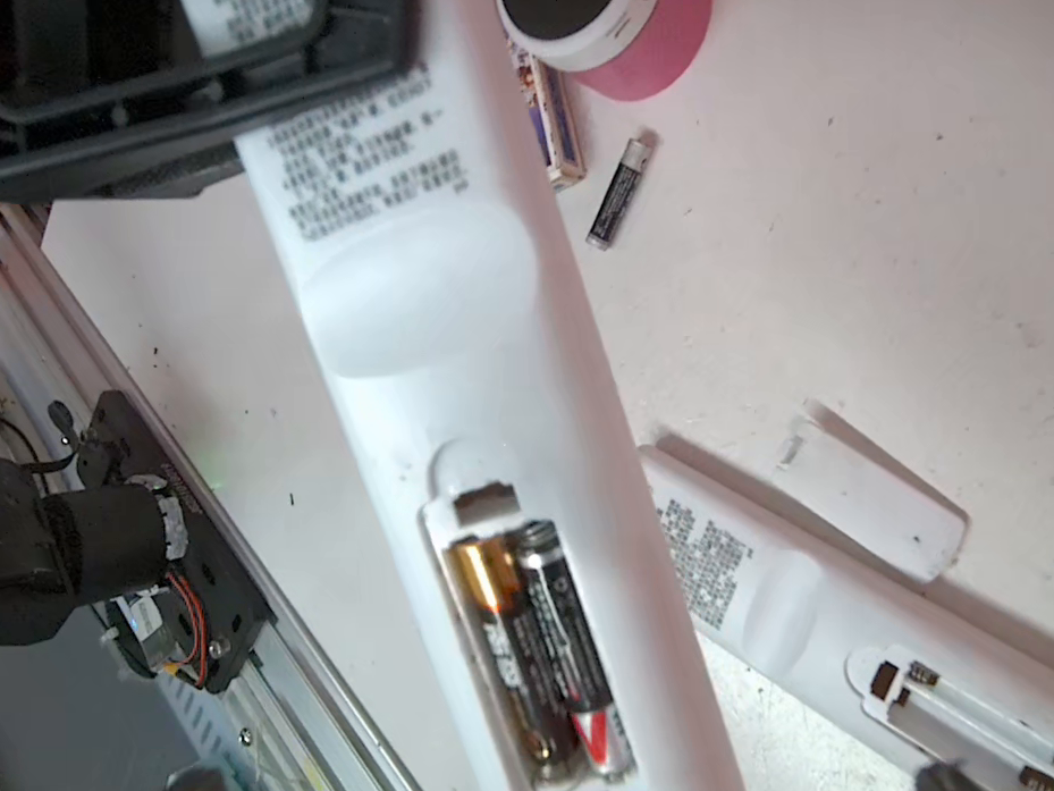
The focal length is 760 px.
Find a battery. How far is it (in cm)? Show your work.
Position in the image: (538, 554)
Opposite edges: (528, 524), (614, 777)
Size in pixels = sqrt((614 - 528)**2 + (777 - 524)**2) = 267 px
Real size ~ 4.5 cm
Distance from the camera = focal length * real size / size in pixels = 760 * 4.5 / 267 = 12.8 cm
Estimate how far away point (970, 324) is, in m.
0.244
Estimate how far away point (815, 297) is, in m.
0.270
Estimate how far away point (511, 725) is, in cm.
13.8
